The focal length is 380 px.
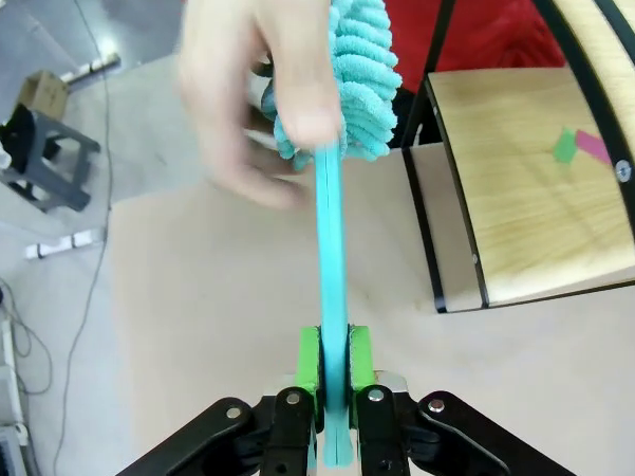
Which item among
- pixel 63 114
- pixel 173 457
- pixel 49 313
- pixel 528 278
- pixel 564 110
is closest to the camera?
pixel 173 457

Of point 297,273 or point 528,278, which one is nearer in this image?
point 528,278

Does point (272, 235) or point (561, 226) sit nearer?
point (561, 226)

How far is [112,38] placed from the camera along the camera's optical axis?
5.793ft

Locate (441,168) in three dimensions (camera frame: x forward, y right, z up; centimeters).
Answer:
(45.3, 15.2, 8.6)

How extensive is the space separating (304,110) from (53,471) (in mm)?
1955

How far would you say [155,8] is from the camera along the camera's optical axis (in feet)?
5.851

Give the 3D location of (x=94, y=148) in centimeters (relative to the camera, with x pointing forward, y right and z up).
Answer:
(154.2, -103.4, 41.4)

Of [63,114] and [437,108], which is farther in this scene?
[63,114]

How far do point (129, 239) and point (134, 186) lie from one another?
3.904 feet

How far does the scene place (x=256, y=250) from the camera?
1.470ft

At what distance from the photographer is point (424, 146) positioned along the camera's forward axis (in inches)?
18.15

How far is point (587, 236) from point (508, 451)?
0.259 metres

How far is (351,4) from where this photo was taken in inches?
5.94

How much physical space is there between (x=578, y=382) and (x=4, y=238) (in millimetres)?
2244

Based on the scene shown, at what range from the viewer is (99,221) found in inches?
57.95

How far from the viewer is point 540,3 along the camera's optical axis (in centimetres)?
12.0

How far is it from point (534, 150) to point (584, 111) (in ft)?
0.272

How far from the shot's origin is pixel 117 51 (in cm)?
173.1

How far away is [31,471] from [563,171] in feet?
7.001

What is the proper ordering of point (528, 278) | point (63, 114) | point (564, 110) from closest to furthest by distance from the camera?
point (528, 278) → point (564, 110) → point (63, 114)

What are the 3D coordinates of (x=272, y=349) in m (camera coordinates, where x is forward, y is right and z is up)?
(0.421, -0.052, -0.126)

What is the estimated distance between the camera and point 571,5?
0.108 m
